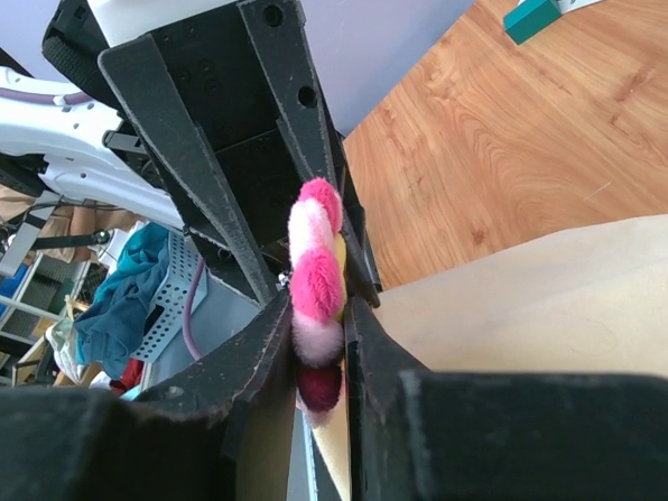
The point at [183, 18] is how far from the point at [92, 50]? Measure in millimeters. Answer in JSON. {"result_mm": 89}
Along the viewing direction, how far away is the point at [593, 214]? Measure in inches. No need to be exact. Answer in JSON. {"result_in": 14}
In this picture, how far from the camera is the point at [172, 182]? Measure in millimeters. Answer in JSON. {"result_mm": 187}
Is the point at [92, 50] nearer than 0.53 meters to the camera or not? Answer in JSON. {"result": true}
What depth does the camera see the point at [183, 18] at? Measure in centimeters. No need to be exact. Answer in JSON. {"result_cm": 18}
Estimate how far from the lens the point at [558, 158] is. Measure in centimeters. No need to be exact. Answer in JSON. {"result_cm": 40}
